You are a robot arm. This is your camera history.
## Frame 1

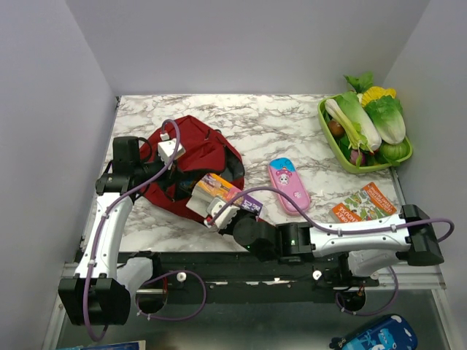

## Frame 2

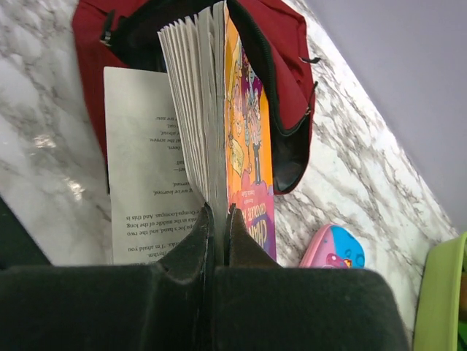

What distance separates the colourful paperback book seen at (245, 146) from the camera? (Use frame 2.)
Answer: 0.174 m
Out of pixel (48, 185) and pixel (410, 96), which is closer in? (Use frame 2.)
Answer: Pixel (48, 185)
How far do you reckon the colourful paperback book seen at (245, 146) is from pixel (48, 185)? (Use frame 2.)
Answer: 0.243 m
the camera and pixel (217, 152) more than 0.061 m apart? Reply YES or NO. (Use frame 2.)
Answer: YES
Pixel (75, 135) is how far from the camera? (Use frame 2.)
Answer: 0.331 m
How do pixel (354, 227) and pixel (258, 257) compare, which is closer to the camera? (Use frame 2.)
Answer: Pixel (258, 257)
